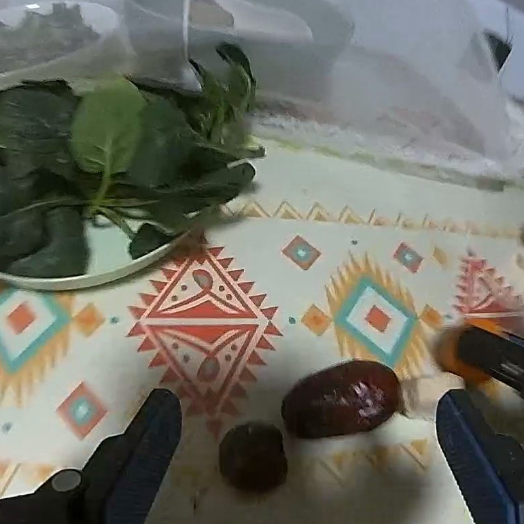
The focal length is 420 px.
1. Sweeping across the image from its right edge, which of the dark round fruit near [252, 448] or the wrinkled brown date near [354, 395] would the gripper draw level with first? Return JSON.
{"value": "the wrinkled brown date"}
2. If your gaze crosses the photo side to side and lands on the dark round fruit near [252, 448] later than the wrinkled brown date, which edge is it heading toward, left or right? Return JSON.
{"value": "left"}
